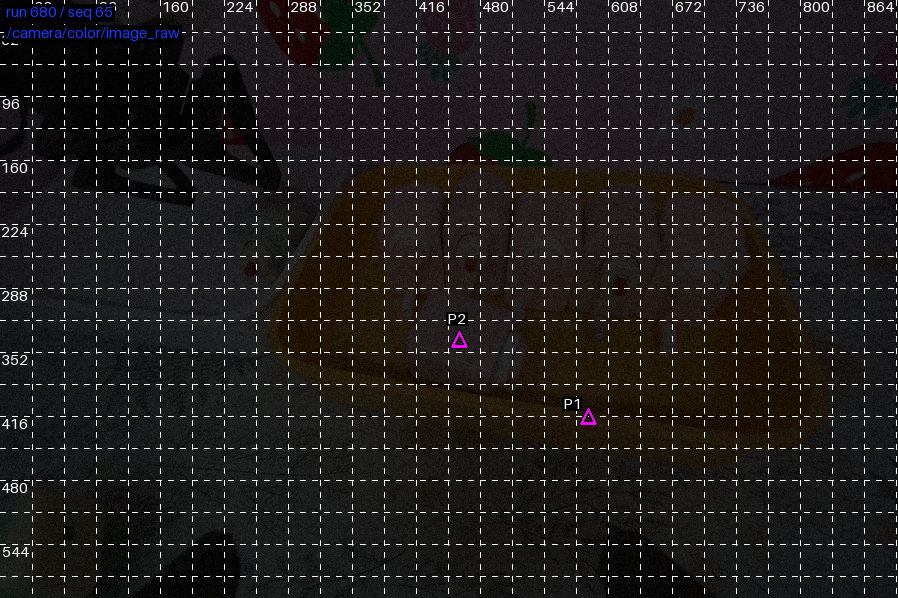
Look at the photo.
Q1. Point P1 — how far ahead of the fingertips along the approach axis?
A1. About 11.5 cm along the axis.

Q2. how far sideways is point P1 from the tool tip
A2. It's 9.5 cm to the right.

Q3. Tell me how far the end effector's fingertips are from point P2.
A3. approx 16.1 cm

